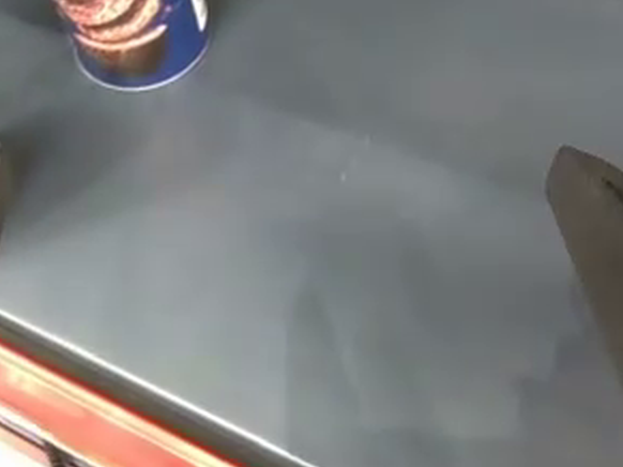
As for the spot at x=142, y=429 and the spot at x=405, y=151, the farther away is the spot at x=405, y=151.
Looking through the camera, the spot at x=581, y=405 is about 9.7 in away.
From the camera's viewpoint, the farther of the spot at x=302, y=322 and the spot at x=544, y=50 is the spot at x=544, y=50.
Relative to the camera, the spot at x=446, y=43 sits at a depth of 12.6 in.
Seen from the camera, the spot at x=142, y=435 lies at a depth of 9.6 in.
